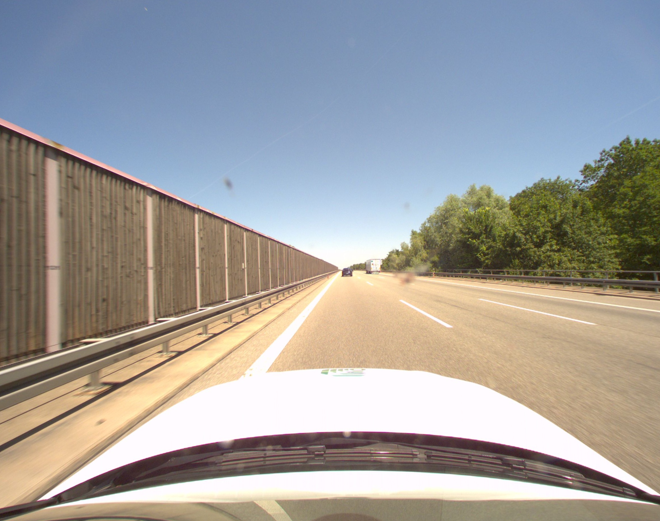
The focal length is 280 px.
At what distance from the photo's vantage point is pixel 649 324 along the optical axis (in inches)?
269

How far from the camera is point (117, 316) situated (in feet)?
17.2

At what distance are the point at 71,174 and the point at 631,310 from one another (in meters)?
15.4

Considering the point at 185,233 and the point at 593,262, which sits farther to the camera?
the point at 593,262

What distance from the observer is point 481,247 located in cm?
3368

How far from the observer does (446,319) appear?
26.0 feet

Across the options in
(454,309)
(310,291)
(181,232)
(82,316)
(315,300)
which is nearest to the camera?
(82,316)

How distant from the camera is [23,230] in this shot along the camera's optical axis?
3.81 metres

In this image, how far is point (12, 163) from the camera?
3.72 metres

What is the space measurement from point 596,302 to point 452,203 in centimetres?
3493

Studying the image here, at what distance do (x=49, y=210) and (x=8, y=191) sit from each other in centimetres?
52

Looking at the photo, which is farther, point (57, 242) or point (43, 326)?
point (57, 242)

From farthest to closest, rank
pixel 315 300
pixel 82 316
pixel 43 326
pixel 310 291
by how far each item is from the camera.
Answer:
pixel 310 291 → pixel 315 300 → pixel 82 316 → pixel 43 326

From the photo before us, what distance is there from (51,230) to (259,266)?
1000 cm

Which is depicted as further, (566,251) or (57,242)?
(566,251)

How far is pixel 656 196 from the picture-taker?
24.3 m

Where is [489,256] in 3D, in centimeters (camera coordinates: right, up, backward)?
(1831, 45, -3088)

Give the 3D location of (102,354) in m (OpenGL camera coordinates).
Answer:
(-2.52, -1.03, -3.15)

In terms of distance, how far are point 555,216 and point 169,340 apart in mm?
33760

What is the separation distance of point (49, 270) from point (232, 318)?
393 cm

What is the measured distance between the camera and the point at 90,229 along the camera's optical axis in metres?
4.80

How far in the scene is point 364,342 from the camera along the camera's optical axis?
221 inches

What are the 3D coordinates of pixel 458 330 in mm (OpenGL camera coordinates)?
(3116, -1672, -6520)
